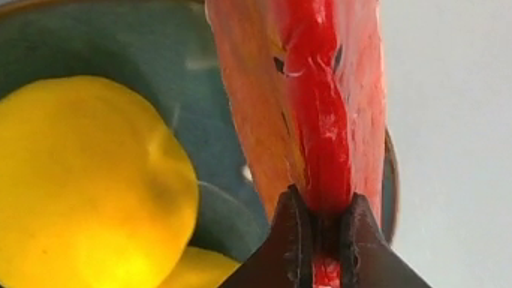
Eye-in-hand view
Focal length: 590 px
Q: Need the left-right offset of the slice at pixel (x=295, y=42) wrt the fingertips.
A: left 0.5 cm
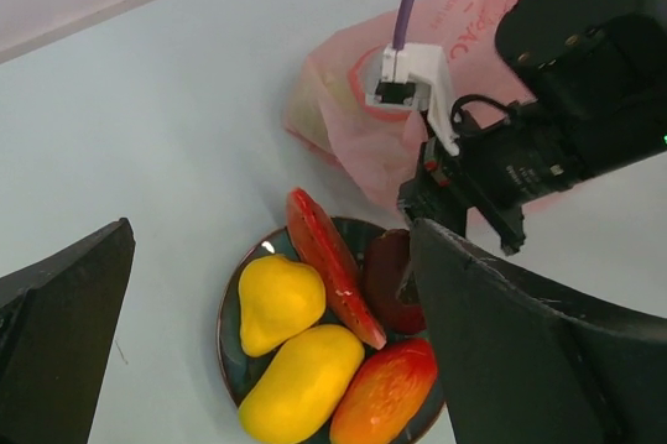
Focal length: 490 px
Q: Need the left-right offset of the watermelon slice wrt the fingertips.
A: right 5.0 cm
